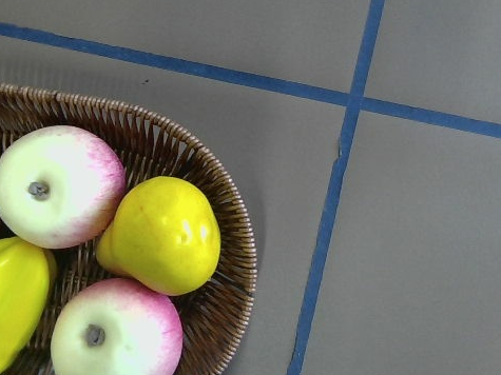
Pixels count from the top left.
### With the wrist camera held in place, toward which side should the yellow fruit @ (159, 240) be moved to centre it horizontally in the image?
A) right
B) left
A) right

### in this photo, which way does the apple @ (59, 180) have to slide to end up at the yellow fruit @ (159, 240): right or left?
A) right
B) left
A) right

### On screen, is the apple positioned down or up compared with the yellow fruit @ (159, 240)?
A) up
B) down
A) up

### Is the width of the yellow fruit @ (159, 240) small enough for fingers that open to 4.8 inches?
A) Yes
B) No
A) Yes

